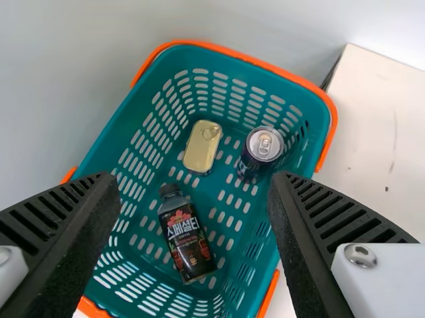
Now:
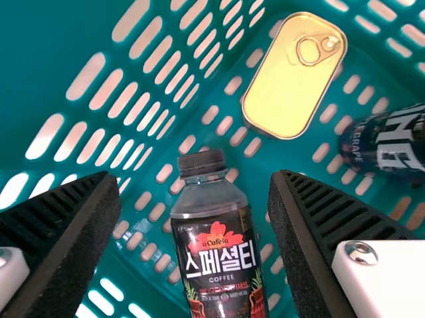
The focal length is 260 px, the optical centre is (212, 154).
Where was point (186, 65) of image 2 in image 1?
[155, 149]
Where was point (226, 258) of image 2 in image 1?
[184, 225]
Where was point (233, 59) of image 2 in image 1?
[178, 144]
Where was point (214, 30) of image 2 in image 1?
[165, 133]
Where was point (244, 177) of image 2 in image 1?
[194, 198]
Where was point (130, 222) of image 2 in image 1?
[138, 234]
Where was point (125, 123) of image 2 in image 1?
[134, 174]
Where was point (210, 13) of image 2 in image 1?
[161, 129]
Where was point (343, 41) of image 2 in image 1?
[220, 128]
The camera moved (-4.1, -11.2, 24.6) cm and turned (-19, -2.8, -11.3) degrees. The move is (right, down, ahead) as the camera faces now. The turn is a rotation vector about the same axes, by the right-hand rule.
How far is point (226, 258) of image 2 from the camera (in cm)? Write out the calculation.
In image 1: (184, 225)
Lens distortion: small
With the camera's turn undone = (184, 225) rotated by (19, 2.8, 11.3) degrees = (193, 132)
Shift in y = 132 - 258 = -126 px
Pixels from centre = 132 - 154 = -22 px
Depth = (focal length × move down - pixels from centre × move ahead) / shift = (260 × (-11.2) - (-22) × 24.6) / (-126) = (-2912 - (-541.2)) / (-126) = -2370.8 / (-126) = 18.8 cm
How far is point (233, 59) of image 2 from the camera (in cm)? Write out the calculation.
In image 1: (178, 144)
Lens distortion: small
With the camera's turn undone = (178, 144) rotated by (19, 2.8, 11.3) degrees = (201, 48)
Shift in x = 201 - 233 = -32 px
Pixels from centre = 201 - 212 = -11 px
Depth = (focal length × move right - pixels from centre × move ahead) / shift = (260 × (-4.1) - (-11) × 24.6) / (-32) = (-1066 - (-270.6)) / (-32) = -795.4 / (-32) = 24.9 cm
